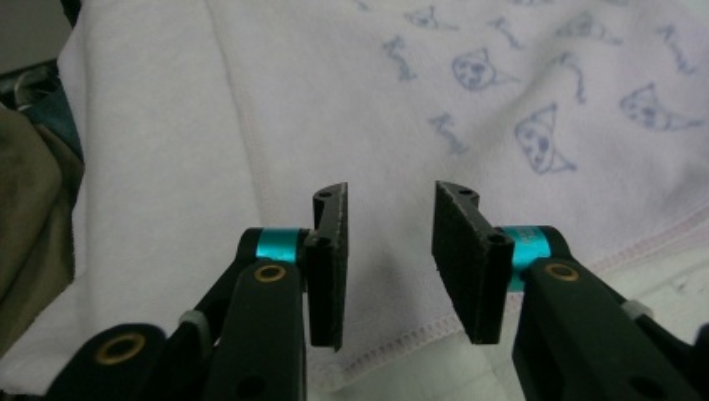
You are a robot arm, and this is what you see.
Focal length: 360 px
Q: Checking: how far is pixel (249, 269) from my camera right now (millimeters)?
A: About 70 millimeters.
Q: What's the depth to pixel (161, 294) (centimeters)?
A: About 14.1 centimeters.
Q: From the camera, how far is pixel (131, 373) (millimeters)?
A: About 49 millimeters.
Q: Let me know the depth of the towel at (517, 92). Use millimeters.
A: About 181 millimeters.
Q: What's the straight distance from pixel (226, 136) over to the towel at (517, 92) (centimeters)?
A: About 14.7 centimeters.
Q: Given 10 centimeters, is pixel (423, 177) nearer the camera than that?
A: No.
